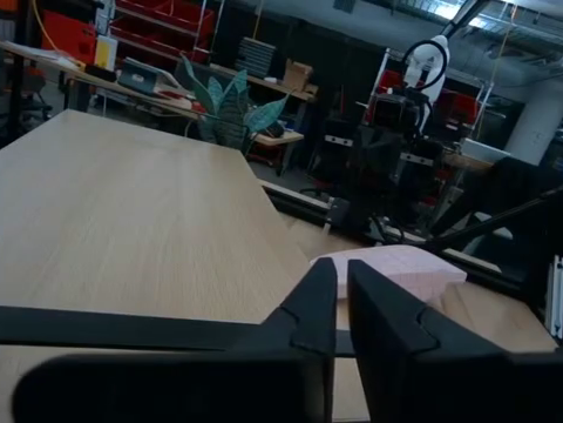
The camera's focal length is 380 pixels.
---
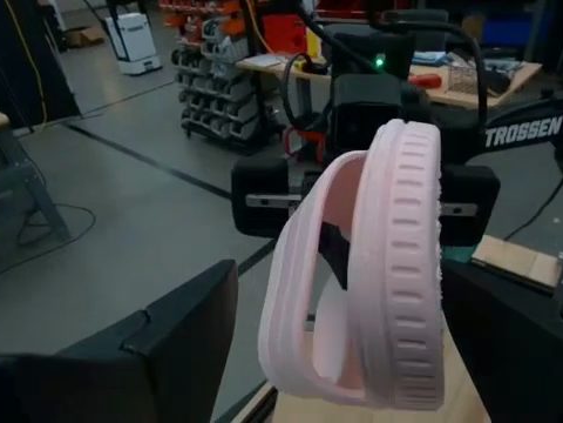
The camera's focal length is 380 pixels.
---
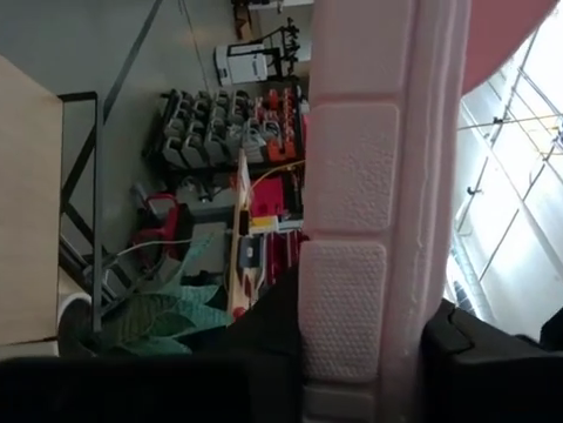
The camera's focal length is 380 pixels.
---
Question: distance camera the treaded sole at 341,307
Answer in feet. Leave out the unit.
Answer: 0.2

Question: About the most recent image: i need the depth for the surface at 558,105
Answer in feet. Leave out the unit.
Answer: 8.6

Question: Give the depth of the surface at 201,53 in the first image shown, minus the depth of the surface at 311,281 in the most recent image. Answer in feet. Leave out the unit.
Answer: 15.0

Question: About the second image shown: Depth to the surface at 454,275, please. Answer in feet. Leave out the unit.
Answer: 0.3

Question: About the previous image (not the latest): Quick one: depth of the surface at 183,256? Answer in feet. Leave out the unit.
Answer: 7.7

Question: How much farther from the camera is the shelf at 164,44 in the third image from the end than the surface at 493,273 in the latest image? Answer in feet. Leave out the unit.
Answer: 3.2

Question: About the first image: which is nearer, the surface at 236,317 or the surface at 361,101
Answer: surface at 236,317

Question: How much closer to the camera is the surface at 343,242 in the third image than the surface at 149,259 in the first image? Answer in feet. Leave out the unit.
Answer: 0.4

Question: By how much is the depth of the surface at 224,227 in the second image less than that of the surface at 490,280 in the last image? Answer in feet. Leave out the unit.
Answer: 3.9

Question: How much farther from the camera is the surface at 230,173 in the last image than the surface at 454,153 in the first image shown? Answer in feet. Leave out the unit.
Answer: 3.0

